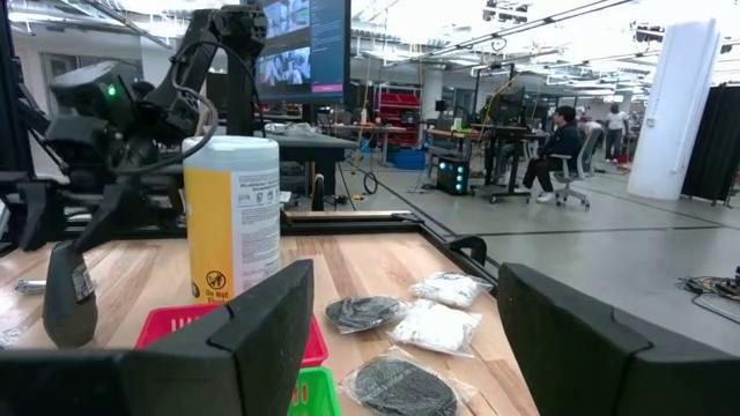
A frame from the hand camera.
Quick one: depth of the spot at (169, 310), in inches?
14.3 inches.

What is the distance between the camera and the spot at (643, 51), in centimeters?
571.6 centimeters.

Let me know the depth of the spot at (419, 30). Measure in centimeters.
578.8 centimeters.

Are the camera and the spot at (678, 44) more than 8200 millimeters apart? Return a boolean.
False

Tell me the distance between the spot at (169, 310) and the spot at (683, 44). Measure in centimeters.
696.2 centimeters.

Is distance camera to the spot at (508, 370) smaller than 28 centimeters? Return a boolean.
False

